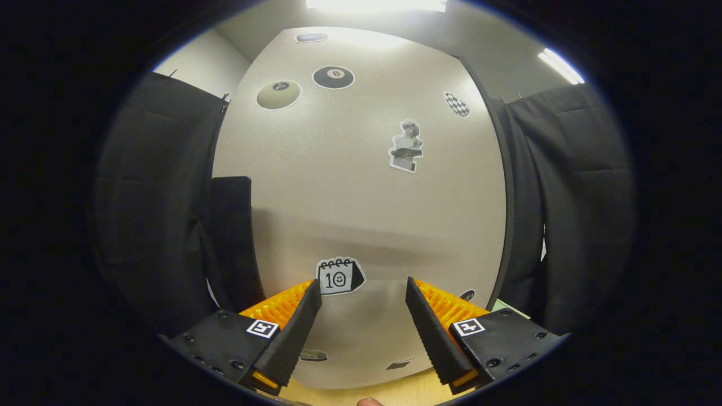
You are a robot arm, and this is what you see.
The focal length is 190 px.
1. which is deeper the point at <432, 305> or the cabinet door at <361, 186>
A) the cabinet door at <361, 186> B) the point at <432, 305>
A
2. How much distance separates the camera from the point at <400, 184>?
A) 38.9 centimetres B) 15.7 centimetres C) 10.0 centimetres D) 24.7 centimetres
B
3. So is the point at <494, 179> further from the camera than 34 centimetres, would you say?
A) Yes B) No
B
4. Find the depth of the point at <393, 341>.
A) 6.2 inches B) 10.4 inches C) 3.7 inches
A
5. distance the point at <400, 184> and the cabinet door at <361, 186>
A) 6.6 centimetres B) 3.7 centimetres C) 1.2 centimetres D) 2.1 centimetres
B
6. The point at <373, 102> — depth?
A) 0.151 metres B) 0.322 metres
A
